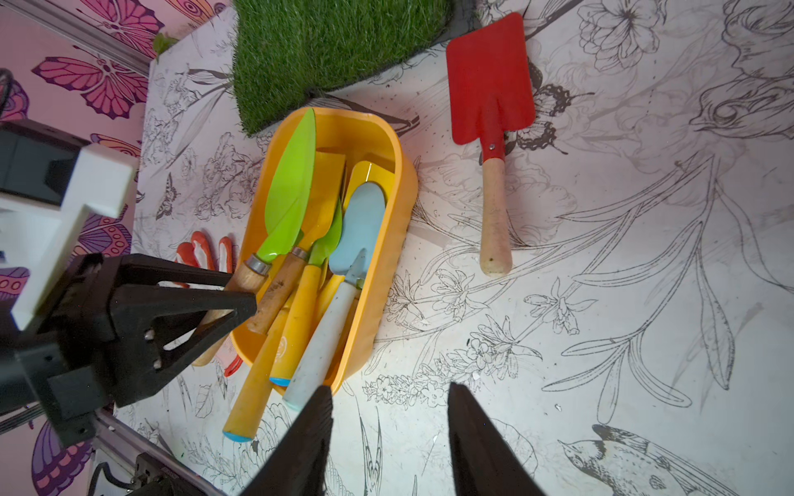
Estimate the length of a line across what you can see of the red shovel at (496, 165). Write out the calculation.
Real size ≈ 20.0 cm
Opposite edges: (486, 26), (504, 274)
Apparent size = √((504 − 486)² + (274 − 26)²) = 249 px
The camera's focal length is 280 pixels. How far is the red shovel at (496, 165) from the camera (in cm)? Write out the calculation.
Depth = focal length × real size ÷ apparent size = 280 × 20.0 ÷ 249 = 22.5 cm
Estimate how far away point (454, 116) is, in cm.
25.6
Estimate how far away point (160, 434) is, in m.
0.464
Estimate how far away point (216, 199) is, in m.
0.446
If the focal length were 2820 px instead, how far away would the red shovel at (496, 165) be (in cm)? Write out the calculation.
Depth = focal length × real size ÷ apparent size = 2820 × 20.0 ÷ 249 = 226.5 cm
